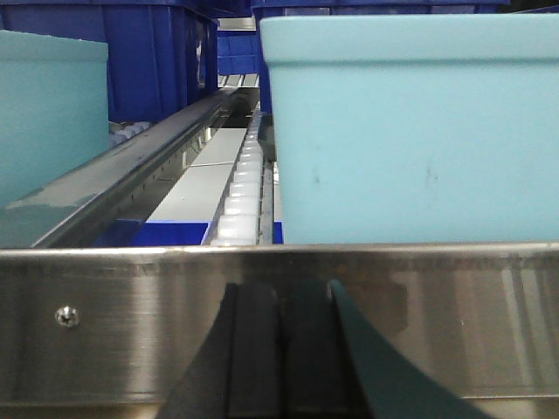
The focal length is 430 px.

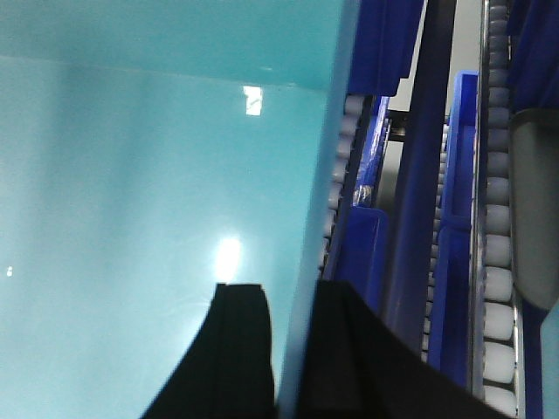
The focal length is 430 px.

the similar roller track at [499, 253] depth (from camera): 42 centimeters
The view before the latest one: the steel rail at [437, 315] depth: 20 centimeters
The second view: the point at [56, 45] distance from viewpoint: 23 centimeters
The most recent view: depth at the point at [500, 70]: 56 centimeters
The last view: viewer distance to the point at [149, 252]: 21 centimeters
